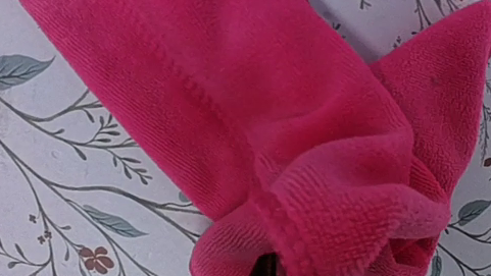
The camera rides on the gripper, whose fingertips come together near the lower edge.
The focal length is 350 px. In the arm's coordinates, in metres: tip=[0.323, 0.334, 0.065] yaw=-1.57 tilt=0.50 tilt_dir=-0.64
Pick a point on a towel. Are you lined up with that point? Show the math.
Towel: pixel (323, 158)
Going straight down, the gripper lands at: (259, 205)
Offset right in the picture ~ 0.008 m
Offset up in the picture ~ 0.033 m
Picture right, in the arm's axes = (cos(yaw), sin(yaw)) = (cos(-1.57), sin(-1.57)) = (0.001, -1.000)
Picture up, in the arm's axes = (-sin(yaw), cos(yaw)) = (1.000, 0.001)
Move = offset right * picture right + offset up * picture up = 0.008 * (0.001, -1.000) + 0.033 * (1.000, 0.001) = (0.033, -0.008) m
New position = tip + move = (0.323, 0.334) + (0.033, -0.008) = (0.356, 0.326) m
Distance to move = sqrt(0.033**2 + (-0.008)**2) = 0.034 m
Lined up (within 0.02 m)? 0.034 >= 0.02, so no
